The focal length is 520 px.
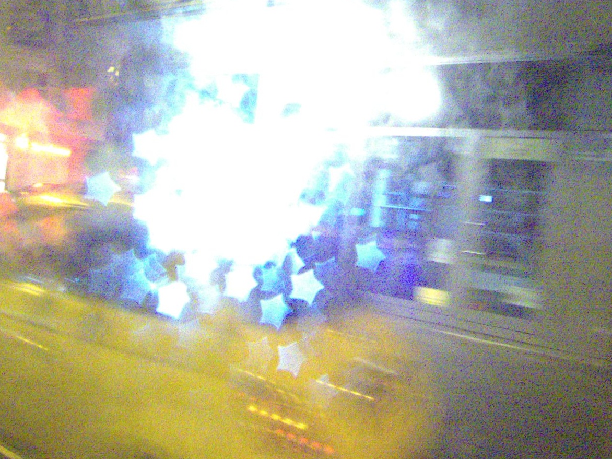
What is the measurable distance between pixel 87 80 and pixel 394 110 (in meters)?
19.8

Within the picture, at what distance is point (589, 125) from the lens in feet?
19.1

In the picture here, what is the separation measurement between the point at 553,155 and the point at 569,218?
0.73 m

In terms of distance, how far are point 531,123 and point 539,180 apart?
0.65 m

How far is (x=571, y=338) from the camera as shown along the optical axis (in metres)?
5.86

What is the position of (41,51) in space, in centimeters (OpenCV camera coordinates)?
(-285, -185, 552)

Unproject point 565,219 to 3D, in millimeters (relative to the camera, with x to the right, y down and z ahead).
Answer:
(2982, -109, 5938)

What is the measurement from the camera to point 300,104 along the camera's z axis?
25.6ft

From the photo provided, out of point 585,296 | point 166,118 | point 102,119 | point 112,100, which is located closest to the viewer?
point 585,296

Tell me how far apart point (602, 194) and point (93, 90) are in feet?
73.3

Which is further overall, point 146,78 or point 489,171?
point 146,78

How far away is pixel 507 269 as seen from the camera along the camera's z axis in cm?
950

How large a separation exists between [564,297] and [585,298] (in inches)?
8.2

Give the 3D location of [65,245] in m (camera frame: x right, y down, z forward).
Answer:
(-1.13, 0.07, 2.42)

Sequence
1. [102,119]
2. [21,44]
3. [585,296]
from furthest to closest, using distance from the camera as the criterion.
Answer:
[102,119] > [585,296] > [21,44]

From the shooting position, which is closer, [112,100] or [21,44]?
[21,44]

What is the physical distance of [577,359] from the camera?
5.81 m

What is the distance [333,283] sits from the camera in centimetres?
268

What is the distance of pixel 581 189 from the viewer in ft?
19.3

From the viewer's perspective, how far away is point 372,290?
275 centimetres

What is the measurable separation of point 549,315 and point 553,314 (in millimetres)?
46

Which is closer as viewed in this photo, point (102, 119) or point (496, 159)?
point (496, 159)

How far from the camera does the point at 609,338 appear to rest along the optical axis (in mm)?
5634
